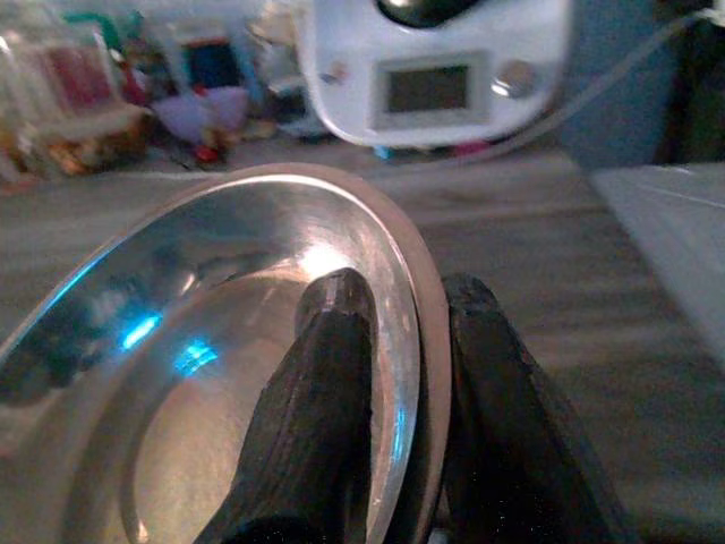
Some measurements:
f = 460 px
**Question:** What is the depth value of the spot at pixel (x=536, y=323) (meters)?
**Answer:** Depth: 0.231 m.

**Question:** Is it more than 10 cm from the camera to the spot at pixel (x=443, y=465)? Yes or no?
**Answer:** no

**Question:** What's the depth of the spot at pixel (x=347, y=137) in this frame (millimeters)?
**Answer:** It's 480 mm away.

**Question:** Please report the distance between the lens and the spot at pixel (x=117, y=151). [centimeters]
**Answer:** The spot at pixel (x=117, y=151) sits about 59.8 cm away.

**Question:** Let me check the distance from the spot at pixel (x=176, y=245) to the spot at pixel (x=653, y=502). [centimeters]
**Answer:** approx 18.4 cm

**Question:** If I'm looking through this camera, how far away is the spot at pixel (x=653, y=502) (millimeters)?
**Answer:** Depth: 151 mm.

